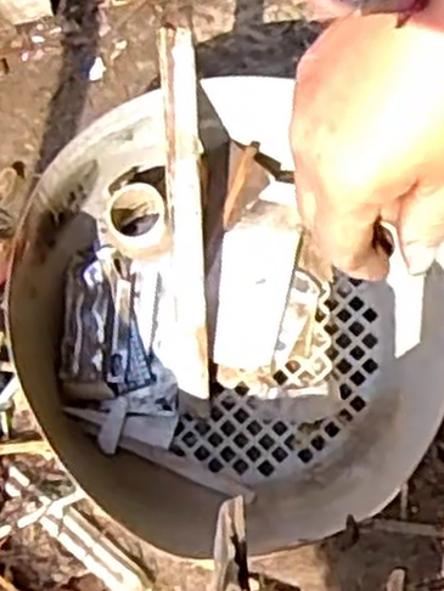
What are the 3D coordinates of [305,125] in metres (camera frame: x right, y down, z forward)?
(0.031, -0.064, 0.349)

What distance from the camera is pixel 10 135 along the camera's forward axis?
58.0 cm

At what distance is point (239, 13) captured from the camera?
57.4 centimetres

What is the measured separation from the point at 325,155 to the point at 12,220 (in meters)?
0.285

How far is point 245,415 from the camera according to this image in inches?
20.02

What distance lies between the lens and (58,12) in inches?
22.92

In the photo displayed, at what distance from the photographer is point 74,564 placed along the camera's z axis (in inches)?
20.21

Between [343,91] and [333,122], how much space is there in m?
0.011

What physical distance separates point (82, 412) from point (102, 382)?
0.066 ft

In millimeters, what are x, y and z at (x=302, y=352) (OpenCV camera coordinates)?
(44, 32, 515)

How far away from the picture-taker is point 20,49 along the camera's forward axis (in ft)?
1.924

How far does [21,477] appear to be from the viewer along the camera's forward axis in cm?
53.2

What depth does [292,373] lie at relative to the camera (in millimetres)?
513

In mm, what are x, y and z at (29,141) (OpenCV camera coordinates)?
(-120, -96, 576)

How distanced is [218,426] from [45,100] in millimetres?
233

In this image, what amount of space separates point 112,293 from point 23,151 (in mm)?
127

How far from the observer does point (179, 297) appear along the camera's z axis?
479 millimetres

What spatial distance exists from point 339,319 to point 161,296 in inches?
3.96
